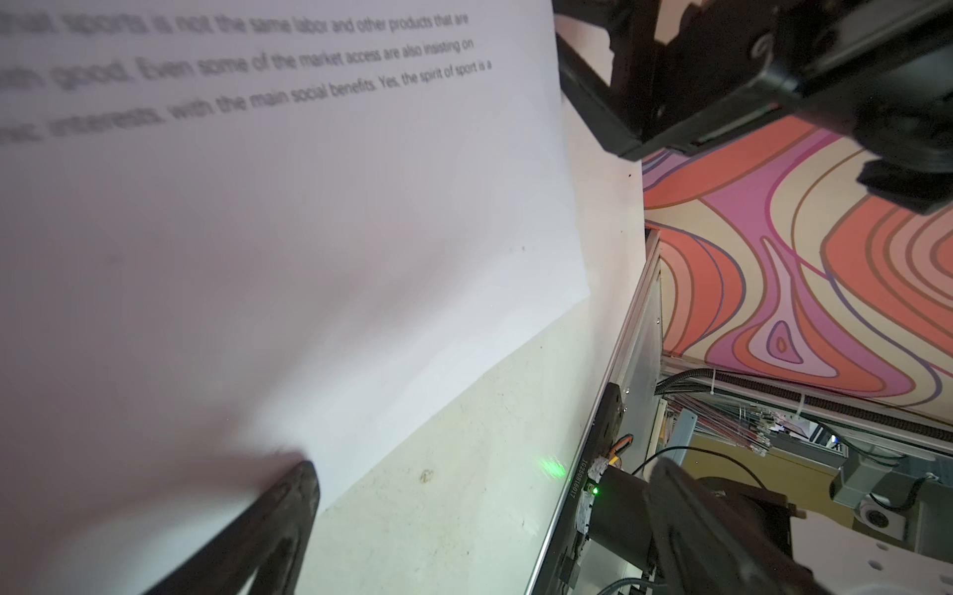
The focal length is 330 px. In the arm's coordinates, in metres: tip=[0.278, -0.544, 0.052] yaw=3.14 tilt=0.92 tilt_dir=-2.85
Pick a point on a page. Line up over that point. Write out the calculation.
Page: at (289, 240)
Going straight down, the gripper lands at: (388, 429)
Offset right in the image ≈ -0.025 m
Offset up in the image ≈ 0.064 m
Image right, in the arm's axes = (cos(yaw), sin(yaw)) = (cos(3.14), sin(3.14)) = (-1.000, 0.002)
Image up, in the arm's axes = (-sin(yaw), cos(yaw)) = (-0.002, -1.000)
Move = offset right × image right + offset up × image up = -0.025 × (-1.000, 0.002) + 0.064 × (-0.002, -1.000) = (0.025, -0.064) m
Goal = tip + move = (0.278, -0.544) + (0.025, -0.064) = (0.303, -0.608) m
Distance to move = √(0.025² + (-0.064)²) = 0.069 m
Lined up already (within 0.02 m)? 0.069 ≥ 0.02, so no
